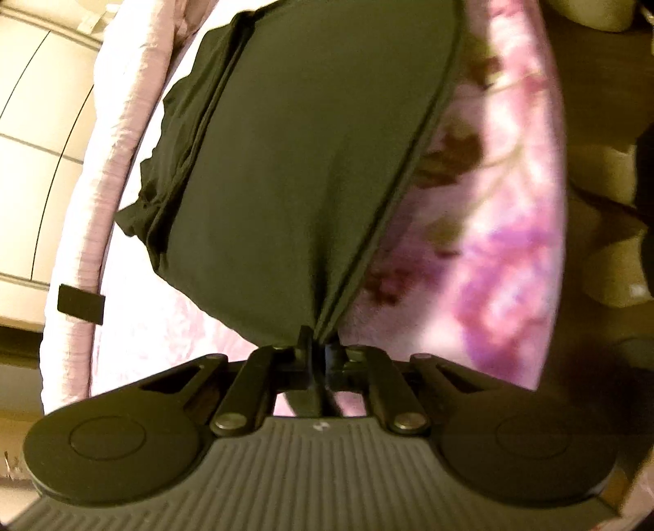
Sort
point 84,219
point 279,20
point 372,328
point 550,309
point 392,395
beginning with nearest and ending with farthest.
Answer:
point 392,395
point 550,309
point 372,328
point 279,20
point 84,219

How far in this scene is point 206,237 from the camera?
0.299 metres

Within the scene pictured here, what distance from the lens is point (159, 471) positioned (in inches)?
1.70

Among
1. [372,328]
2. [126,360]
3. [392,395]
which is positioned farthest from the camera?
[126,360]

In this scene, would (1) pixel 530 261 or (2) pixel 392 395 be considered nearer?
(2) pixel 392 395

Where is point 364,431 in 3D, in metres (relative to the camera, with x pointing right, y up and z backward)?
(0.009, -0.037, -0.062)

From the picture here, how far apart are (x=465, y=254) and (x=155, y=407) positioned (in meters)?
0.158

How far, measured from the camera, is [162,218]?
370mm

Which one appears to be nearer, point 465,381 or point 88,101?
point 465,381

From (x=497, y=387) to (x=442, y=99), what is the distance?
6.54 inches

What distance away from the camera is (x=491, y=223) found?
0.151 metres

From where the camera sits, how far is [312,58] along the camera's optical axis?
0.251 metres

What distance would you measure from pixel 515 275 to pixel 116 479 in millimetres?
176

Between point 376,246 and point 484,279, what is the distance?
0.064m

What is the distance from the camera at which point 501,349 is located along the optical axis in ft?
0.447

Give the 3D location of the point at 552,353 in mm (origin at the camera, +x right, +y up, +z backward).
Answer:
(114, -43, -119)

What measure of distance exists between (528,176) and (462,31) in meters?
0.125

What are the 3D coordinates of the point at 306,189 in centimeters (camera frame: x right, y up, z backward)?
(-1.4, 5.7, -22.1)

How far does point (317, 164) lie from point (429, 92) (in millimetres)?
97

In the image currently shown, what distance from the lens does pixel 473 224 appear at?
0.158 m

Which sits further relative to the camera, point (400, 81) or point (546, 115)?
point (400, 81)

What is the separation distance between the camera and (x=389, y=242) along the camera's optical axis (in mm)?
186

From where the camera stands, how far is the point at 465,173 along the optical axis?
164mm
